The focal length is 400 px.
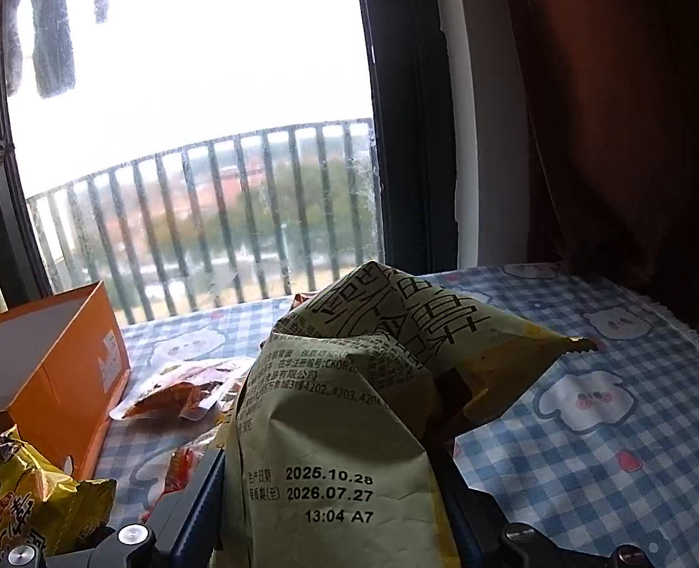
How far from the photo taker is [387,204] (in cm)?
74.8

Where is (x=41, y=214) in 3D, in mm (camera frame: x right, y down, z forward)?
(-617, -174, 631)

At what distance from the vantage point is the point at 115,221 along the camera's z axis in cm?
68.3

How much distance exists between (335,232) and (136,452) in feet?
1.900

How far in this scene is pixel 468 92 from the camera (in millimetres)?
567

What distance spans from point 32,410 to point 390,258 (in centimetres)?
66.3

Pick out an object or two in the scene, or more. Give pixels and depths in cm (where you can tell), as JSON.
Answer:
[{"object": "orange box", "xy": [5, 377], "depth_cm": 37.0}, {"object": "pale yellow crisp bag", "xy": [342, 494], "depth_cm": 7.0}, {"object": "noodle-snack packet", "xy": [24, 507]}]

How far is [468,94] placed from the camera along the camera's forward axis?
56.8 centimetres

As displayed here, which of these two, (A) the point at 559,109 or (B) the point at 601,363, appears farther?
(A) the point at 559,109

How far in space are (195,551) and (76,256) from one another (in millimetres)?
820

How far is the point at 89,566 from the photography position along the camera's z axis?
1.96 inches

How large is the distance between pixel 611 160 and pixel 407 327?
1.687ft

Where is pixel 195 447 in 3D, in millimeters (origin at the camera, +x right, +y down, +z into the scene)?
(-102, 106, 234)

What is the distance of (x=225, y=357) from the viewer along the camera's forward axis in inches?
16.94

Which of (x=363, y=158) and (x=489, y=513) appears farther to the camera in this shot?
(x=363, y=158)

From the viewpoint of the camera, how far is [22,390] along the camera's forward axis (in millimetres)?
192

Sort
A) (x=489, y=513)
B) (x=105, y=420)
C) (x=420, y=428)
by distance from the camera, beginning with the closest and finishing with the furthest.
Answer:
(x=489, y=513) < (x=420, y=428) < (x=105, y=420)

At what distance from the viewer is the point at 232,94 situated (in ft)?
2.131
